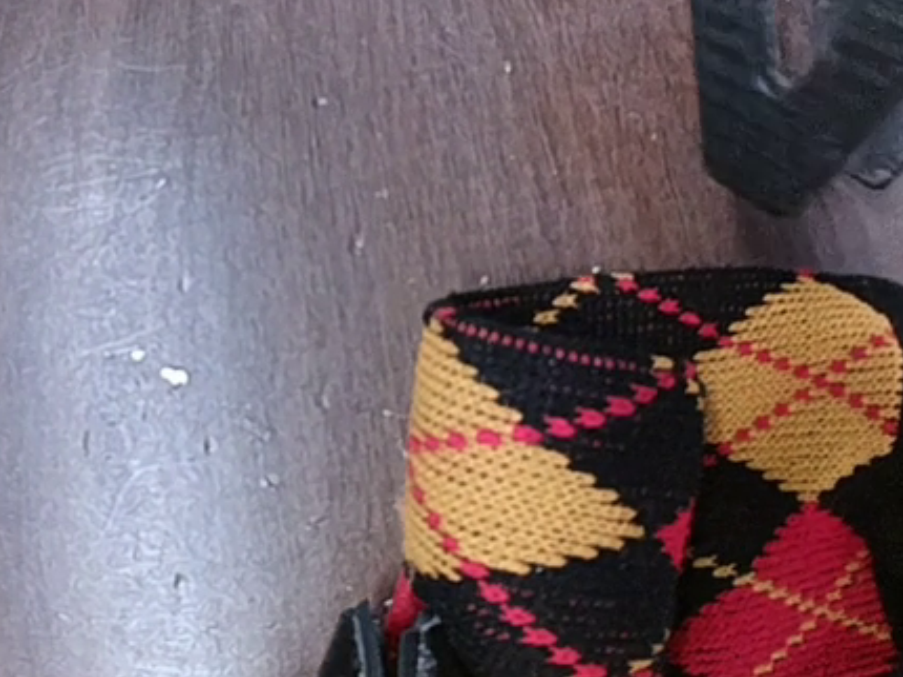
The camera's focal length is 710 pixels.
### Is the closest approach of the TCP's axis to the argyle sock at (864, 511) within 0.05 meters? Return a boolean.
False

